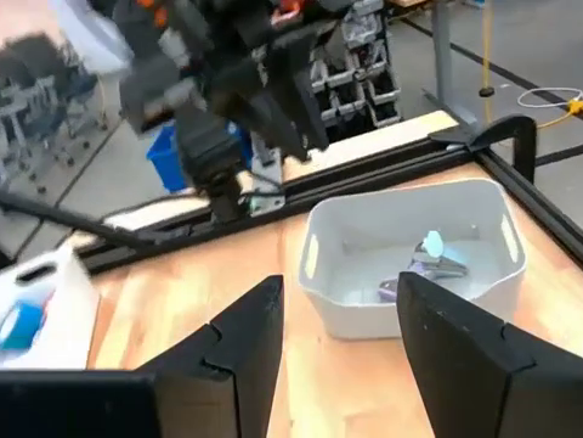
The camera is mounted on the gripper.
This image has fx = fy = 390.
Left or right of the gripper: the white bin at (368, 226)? Right.
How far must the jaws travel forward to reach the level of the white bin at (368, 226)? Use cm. 32.2cm.
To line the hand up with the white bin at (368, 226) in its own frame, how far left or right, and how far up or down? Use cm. 6.4cm right, then 10.7cm down.
